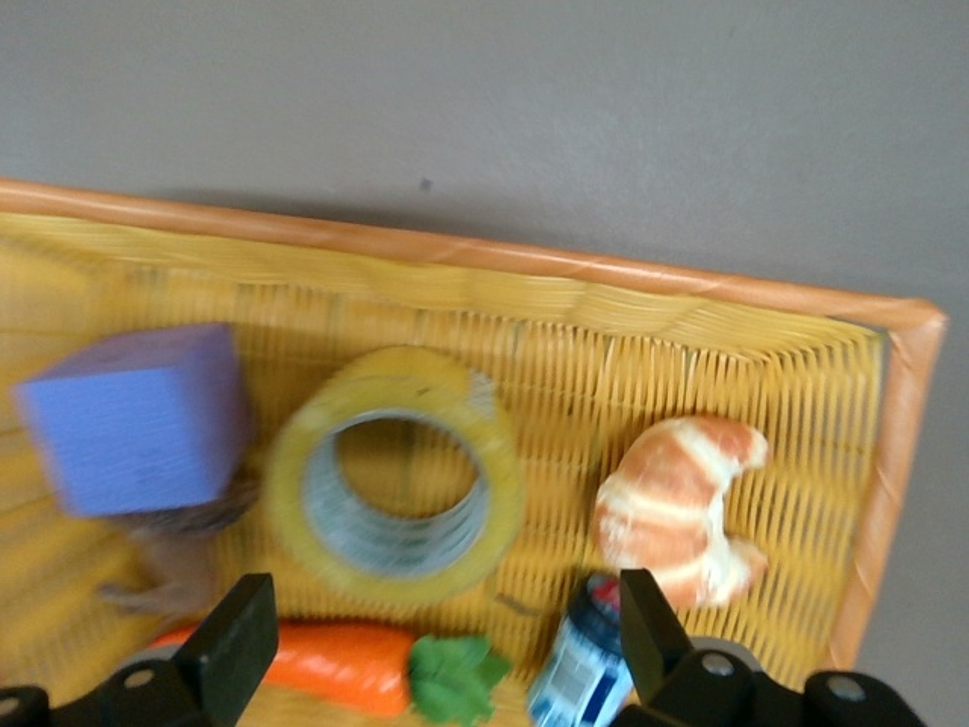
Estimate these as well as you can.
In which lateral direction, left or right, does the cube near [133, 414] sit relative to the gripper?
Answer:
left
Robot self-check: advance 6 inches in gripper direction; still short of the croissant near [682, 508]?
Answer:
nope
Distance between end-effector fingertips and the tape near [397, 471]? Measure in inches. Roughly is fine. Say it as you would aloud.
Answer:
six inches
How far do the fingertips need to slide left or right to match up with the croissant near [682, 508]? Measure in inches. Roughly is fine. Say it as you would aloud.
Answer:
right by four inches
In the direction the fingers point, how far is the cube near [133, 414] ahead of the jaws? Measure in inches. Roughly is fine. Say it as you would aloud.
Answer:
three inches
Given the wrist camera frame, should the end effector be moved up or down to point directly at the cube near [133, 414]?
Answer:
up
